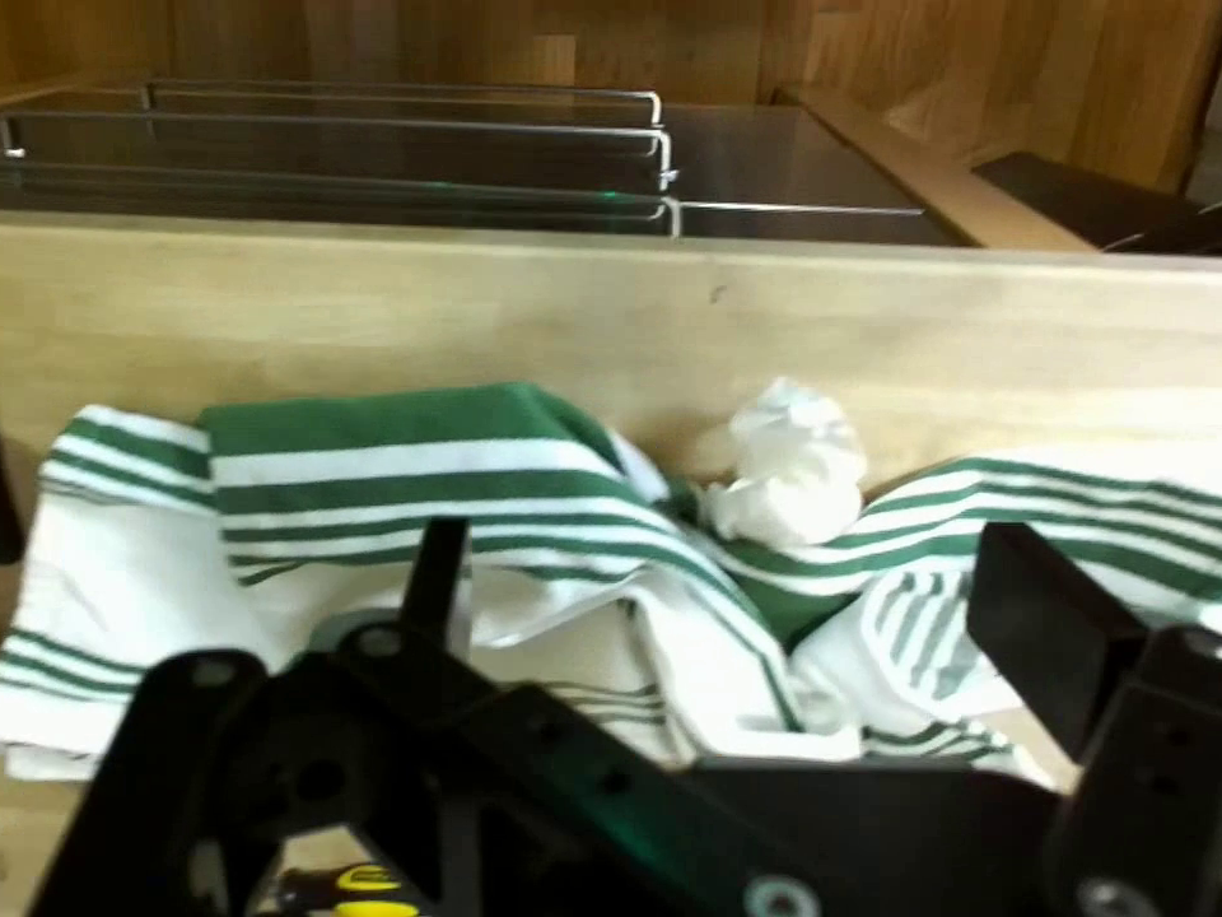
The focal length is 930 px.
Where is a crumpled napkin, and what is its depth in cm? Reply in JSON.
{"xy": [792, 468], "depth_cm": 37.1}
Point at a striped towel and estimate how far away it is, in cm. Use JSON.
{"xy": [432, 492], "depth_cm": 36.6}
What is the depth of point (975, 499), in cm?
40.0
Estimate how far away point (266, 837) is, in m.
0.11
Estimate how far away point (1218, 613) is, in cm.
37.5
